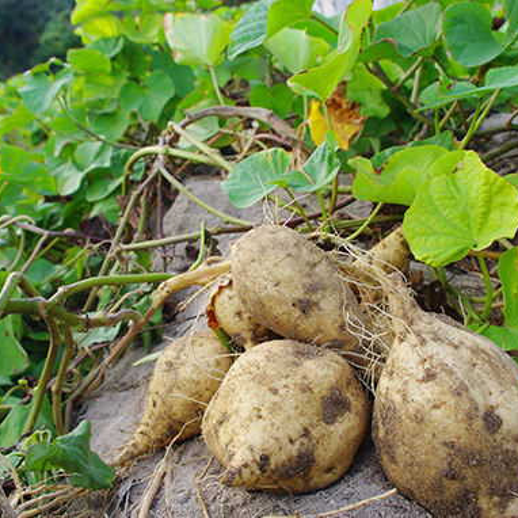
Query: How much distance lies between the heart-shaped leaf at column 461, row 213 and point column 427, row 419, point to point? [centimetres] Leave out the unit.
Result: 16.1
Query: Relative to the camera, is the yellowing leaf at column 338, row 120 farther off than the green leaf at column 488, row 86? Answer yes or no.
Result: Yes.
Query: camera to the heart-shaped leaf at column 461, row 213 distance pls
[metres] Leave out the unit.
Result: 0.489
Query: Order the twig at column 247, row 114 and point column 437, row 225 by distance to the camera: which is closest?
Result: point column 437, row 225
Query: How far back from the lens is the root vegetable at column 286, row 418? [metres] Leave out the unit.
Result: 0.458
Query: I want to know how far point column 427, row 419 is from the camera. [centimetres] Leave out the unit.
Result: 42.9
